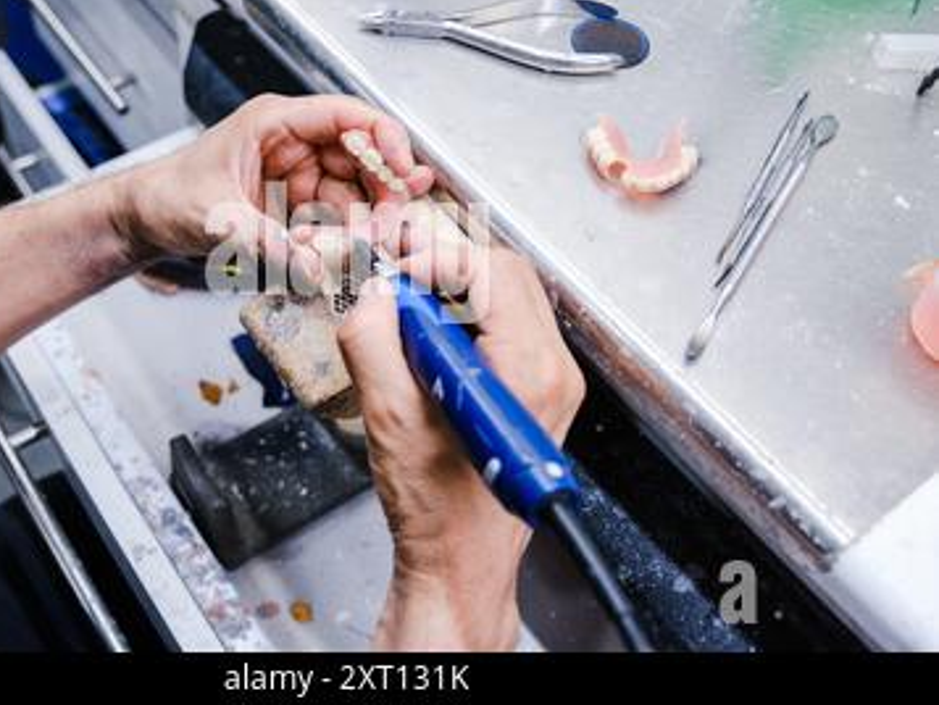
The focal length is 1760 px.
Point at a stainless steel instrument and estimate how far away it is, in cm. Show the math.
Location: (508, 46)
Edges: (361, 17), (645, 43)
Apparent span = sqrt((645 - 361)^2 + (43 - 17)^2) = 285 px
True span: about 14.9 cm
Depth = focal length * true span / apparent span = 1760 * 14.9 / 285 = 92.0 cm
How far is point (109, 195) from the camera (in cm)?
94.0
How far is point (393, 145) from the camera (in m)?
0.867
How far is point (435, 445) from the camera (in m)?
0.758
